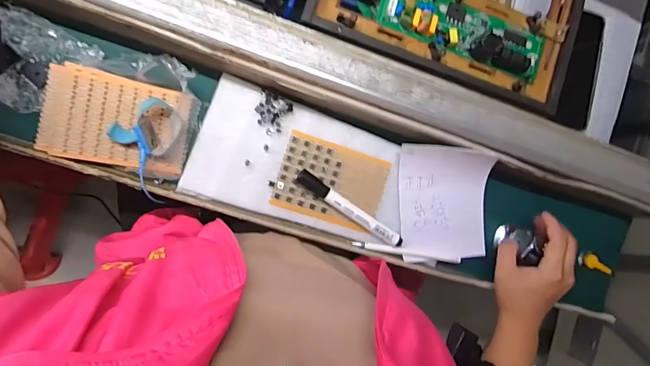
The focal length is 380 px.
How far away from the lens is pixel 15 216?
0.884 metres

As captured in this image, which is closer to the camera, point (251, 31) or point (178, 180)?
point (251, 31)

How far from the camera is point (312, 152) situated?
1.427 ft

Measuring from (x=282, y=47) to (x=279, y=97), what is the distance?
0.065 metres

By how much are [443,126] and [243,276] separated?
254 millimetres

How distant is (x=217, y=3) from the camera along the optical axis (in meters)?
0.371

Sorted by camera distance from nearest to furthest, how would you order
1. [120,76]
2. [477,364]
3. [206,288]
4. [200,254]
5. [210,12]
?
[206,288], [200,254], [210,12], [120,76], [477,364]

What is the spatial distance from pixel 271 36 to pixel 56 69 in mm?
221

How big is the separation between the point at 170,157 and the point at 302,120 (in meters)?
0.148

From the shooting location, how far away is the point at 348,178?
446mm

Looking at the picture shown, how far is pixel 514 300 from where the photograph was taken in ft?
1.404

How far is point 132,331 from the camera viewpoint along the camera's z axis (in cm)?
23.4

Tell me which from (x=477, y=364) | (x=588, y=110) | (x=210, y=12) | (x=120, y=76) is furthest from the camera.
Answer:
(x=588, y=110)

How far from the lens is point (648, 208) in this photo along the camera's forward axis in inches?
17.91

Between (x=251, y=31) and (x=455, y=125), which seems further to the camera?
(x=455, y=125)

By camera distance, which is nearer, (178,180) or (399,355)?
(399,355)

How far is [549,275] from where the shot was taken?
1.352 feet

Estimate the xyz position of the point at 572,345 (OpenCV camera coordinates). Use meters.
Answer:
(0.733, 0.483, 1.141)

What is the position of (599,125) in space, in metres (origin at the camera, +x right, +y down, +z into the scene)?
(0.420, -0.088, 0.589)

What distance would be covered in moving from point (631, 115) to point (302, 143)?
1194mm

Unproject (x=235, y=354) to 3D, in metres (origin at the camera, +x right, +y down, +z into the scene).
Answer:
(-0.060, 0.115, 0.258)

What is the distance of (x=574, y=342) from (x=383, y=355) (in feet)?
3.828

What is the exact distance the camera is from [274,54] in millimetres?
374
